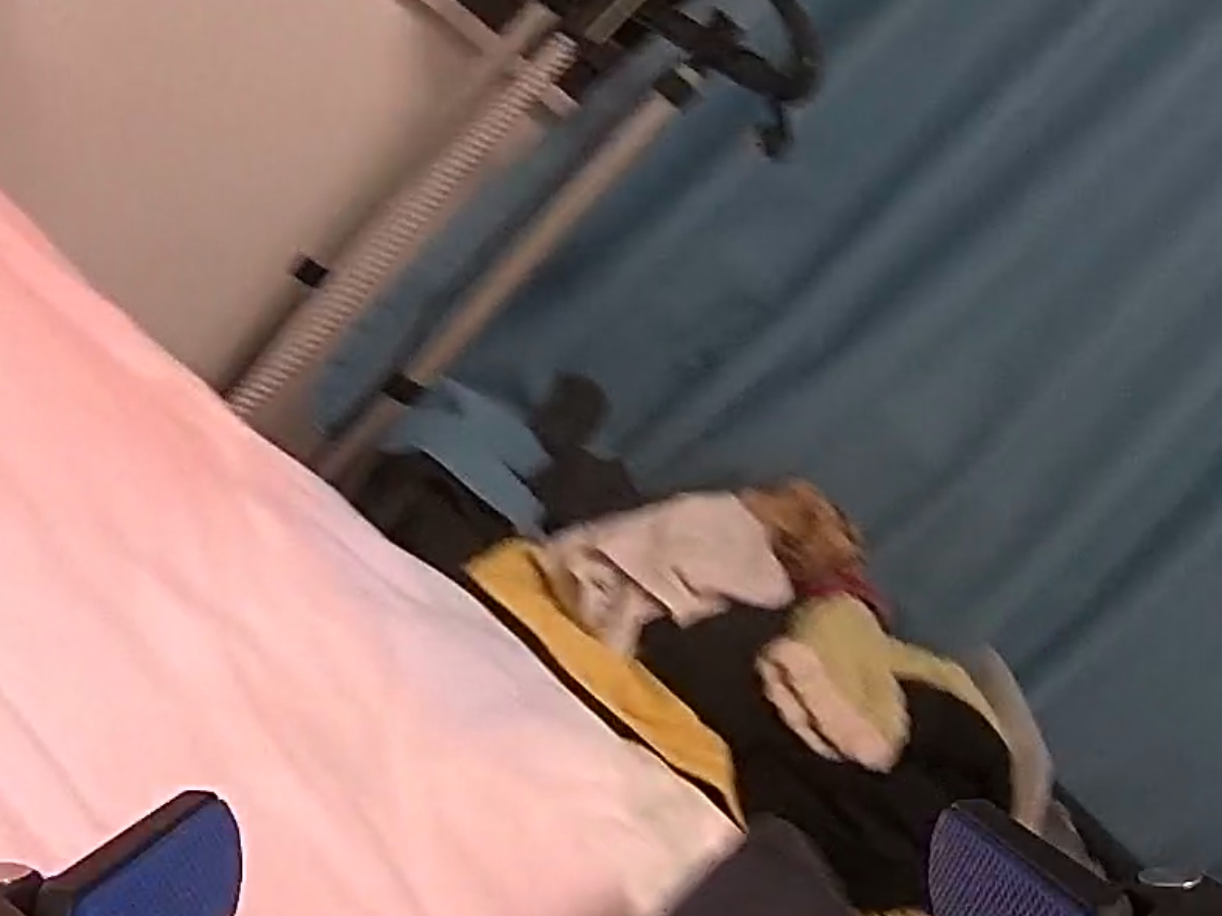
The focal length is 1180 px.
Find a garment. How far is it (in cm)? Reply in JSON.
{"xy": [696, 553], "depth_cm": 124.6}
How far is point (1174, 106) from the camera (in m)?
1.39
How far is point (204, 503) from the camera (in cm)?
42.4
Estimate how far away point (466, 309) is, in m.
1.16
